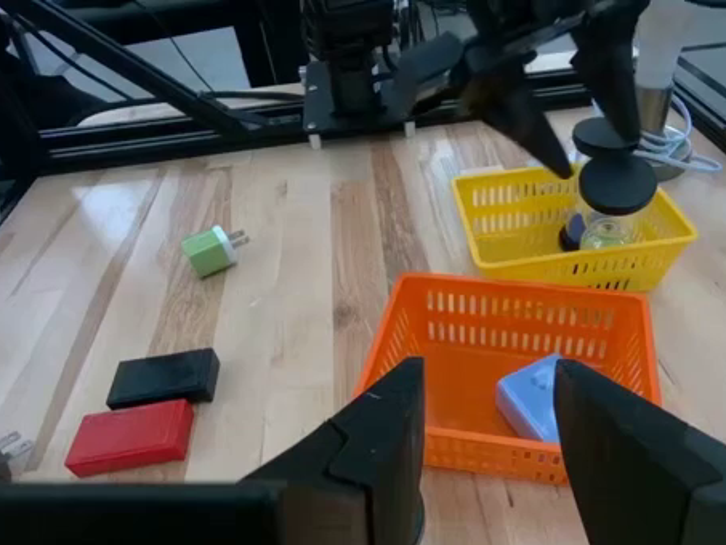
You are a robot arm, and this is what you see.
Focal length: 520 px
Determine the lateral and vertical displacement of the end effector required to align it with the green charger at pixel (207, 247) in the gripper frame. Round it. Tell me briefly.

Go 0.20 metres left and 0.06 metres down.

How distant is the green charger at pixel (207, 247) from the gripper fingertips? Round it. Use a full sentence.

From the end effector fingertips to the green charger at pixel (207, 247) it is 0.37 metres.

